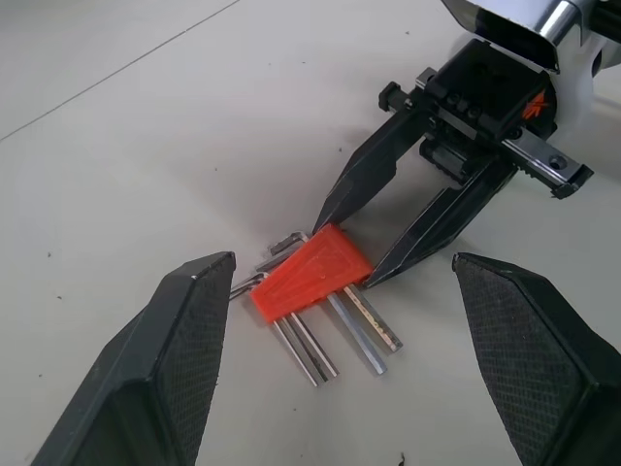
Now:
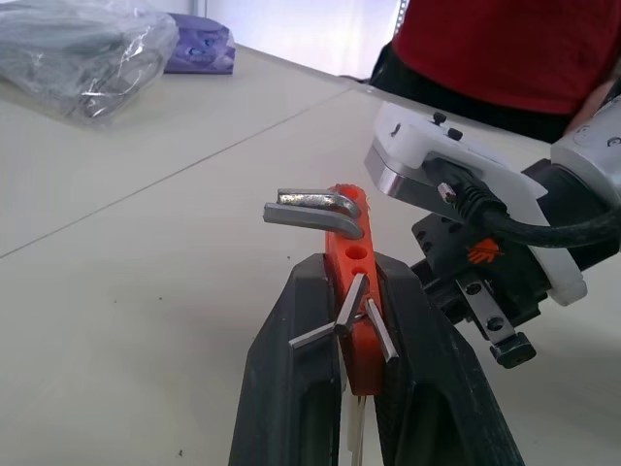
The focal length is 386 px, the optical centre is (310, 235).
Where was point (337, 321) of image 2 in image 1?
on the gripper
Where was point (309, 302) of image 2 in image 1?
on the gripper
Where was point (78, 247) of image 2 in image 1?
[230, 29]
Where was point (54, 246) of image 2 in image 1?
[213, 29]
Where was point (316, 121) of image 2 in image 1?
out of view
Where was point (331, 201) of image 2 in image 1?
moved
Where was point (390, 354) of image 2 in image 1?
on the gripper
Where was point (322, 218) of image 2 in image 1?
moved
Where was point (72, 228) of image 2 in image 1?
[221, 16]
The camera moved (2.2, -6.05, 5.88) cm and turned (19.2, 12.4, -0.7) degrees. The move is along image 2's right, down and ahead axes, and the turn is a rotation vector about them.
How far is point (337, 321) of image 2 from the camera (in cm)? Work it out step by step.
Match in image 1: it moves with the camera, so can't triangulate
Estimated depth: about 6.6 cm
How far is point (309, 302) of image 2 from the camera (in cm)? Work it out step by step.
Match in image 1: it moves with the camera, so can't triangulate
Estimated depth: about 7.2 cm
